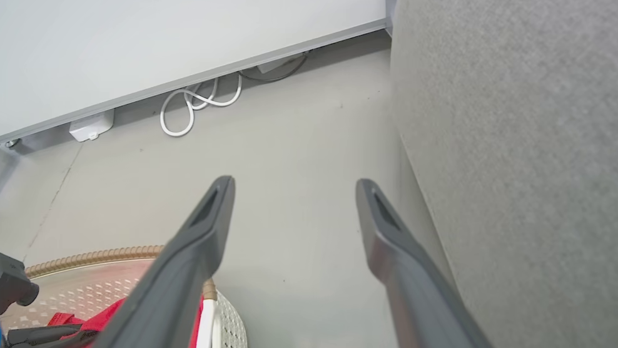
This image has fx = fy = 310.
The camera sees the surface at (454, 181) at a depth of 0.21 m.
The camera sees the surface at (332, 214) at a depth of 0.46 m.
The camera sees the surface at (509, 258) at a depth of 0.16 m.
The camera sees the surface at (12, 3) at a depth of 0.46 m.
